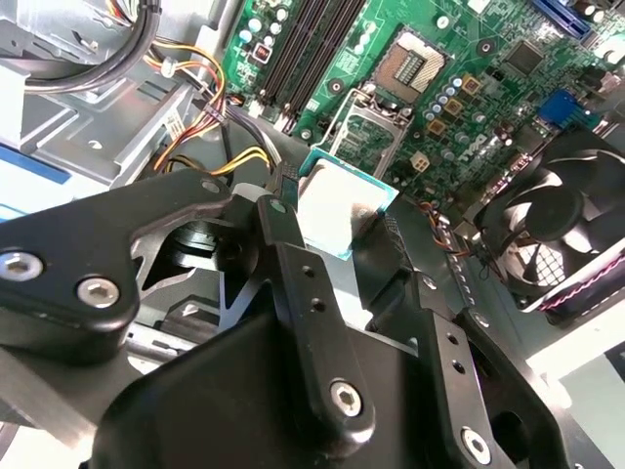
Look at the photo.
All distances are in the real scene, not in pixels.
Query: I'm wondering how far the spot at pixel <383, 388> is from the spot at pixel <389, 140>.
Result: Roughly 10.1 inches in a straight line.
Query: For this image, determine the depth of the spot at pixel <326, 442>.
Result: Looks like 2.3 inches.
Query: which is nearer, the spot at pixel <389, 140> or the spot at pixel <563, 288>
Result: The spot at pixel <563, 288> is nearer.
Query: Verify: the spot at pixel <510, 277> has smaller depth from the camera than the spot at pixel <383, 388>.
Result: no
